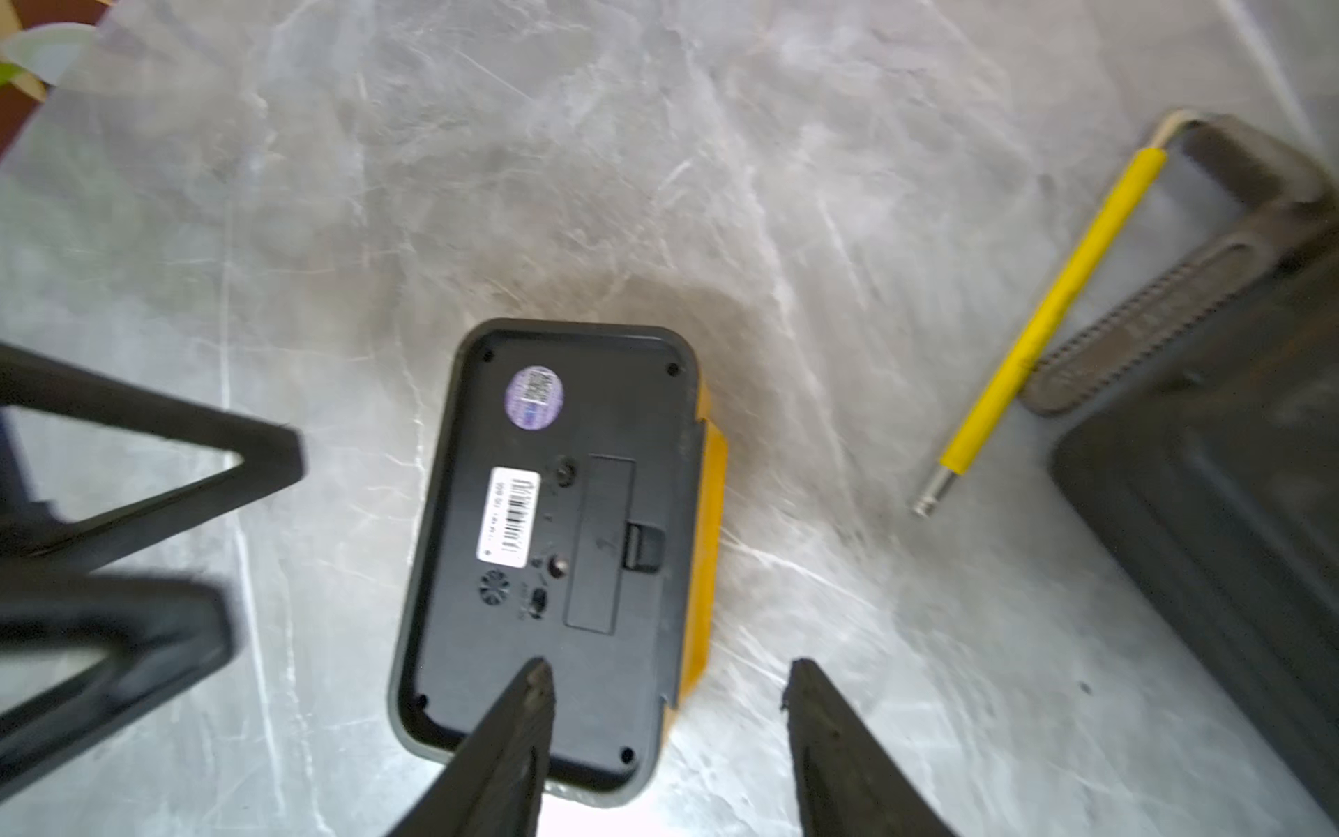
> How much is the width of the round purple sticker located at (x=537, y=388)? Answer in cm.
2.3
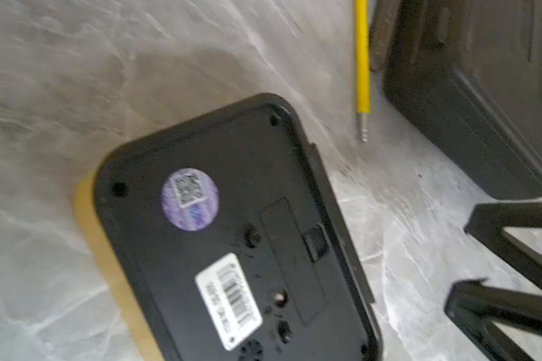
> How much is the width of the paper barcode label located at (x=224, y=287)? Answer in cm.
1.9
